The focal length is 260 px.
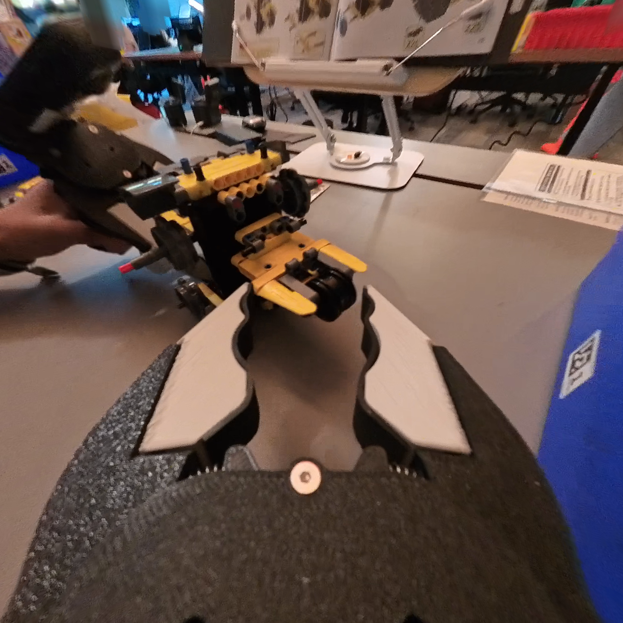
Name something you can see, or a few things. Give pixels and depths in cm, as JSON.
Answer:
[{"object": "grey table", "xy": [455, 269], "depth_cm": 27.3}, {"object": "open booklet", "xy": [337, 27], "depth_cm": 30.3}]

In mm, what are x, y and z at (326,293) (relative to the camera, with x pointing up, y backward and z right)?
(11, -155, 9)

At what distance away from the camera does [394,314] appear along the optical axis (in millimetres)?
108

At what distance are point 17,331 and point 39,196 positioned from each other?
12.8 centimetres

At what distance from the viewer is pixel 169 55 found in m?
2.044

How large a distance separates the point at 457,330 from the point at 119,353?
28.9cm

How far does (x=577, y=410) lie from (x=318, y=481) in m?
0.159

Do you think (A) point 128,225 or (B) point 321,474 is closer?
(B) point 321,474

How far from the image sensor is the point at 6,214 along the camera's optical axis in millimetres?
224

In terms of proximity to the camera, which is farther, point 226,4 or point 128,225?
point 226,4

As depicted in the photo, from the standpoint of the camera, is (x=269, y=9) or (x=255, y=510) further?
(x=269, y=9)

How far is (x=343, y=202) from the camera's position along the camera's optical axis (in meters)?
0.385

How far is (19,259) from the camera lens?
0.807 ft

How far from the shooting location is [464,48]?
0.254m

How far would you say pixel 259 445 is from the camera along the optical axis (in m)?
0.170

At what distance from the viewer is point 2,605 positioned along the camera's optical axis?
5.02 inches

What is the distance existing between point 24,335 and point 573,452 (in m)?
0.410

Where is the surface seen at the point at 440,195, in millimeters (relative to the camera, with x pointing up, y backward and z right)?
(170, -382, 188)
